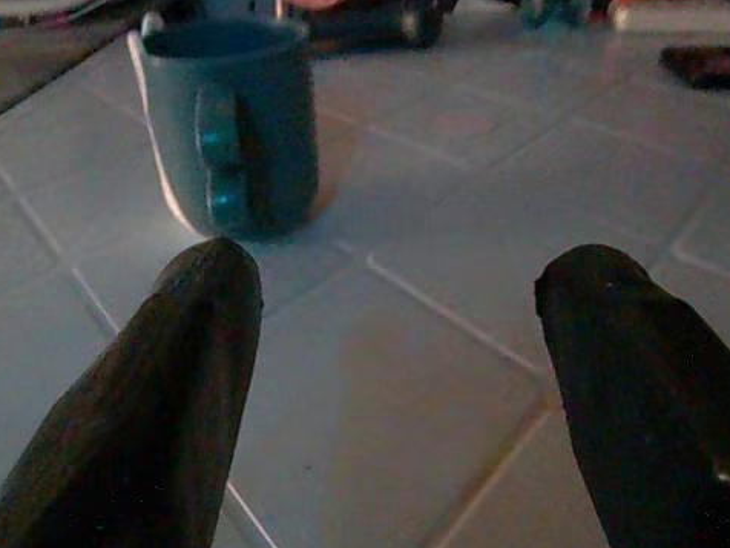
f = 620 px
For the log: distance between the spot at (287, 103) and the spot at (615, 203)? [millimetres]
167 millimetres.
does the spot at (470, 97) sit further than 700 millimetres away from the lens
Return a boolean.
False
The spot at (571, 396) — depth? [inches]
3.8 inches.
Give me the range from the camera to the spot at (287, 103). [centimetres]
25.0 centimetres.
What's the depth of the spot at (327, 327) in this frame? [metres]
0.233 metres.
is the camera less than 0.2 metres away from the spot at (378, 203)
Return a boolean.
False
